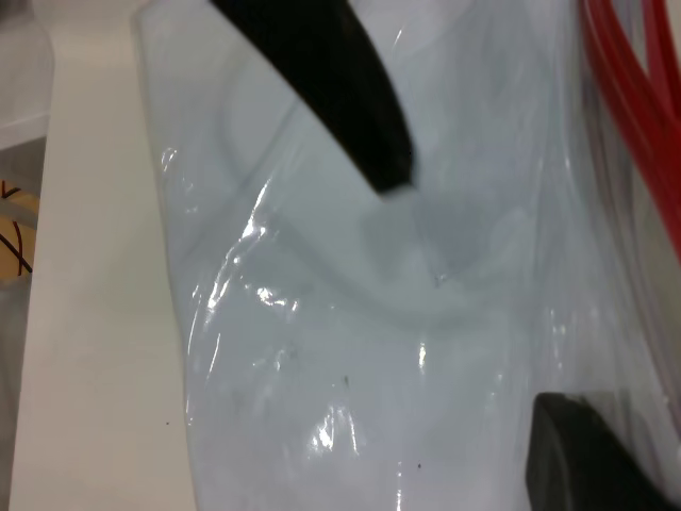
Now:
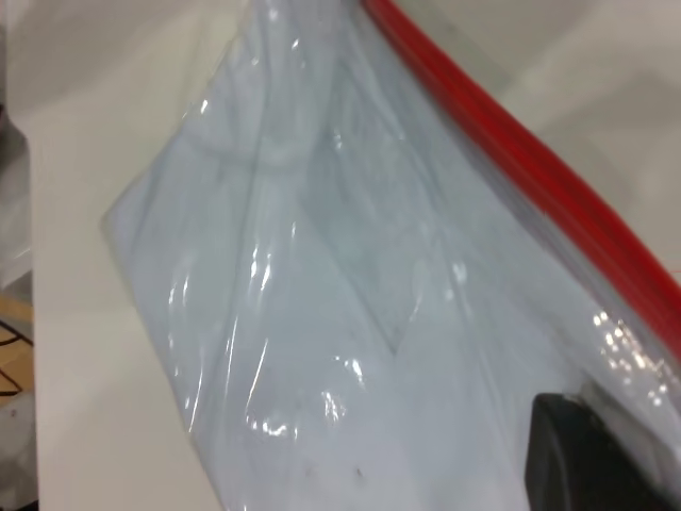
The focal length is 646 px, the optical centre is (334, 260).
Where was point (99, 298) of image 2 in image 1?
[129, 306]
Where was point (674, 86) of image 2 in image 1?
out of view
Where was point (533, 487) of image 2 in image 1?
on the gripper
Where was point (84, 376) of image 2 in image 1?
[93, 401]
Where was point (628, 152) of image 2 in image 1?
out of view
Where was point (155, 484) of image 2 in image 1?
out of view
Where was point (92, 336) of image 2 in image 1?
[111, 353]
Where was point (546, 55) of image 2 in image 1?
out of view
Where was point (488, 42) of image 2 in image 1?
out of view
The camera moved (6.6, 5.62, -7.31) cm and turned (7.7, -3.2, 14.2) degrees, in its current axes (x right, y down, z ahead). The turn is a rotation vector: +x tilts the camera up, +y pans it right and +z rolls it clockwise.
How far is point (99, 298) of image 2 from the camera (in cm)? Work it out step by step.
Same point in image 1: (129, 306)
Lens distortion: small
With the camera's turn undone = (129, 306) rotated by (-7.7, 3.2, -14.2) degrees = (192, 438)
Parallax in y = 438 - 298 = 140 px
Pixels from centre = 438 - 260 = 178 px
Depth = (focal length × move down - pixels from centre × move ahead) / parallax = (646 × 5.62 - 178 × (-7.31)) / 140 = (3630.52 - (-1301.18)) / 140 = 4931.7 / 140 = 35.2 cm
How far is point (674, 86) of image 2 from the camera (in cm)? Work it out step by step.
Same point in image 1: out of view, so can't triangulate
Estimated depth ≈ 22.5 cm
